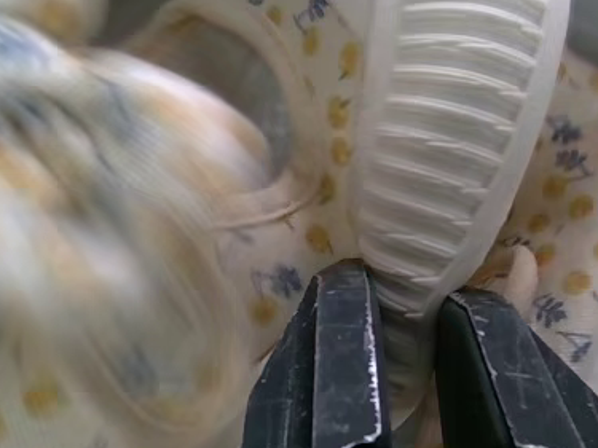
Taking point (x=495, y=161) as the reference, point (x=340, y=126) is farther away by 2.8 cm.
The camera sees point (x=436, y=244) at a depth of 8.4 cm.
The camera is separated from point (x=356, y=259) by 9.3 cm.
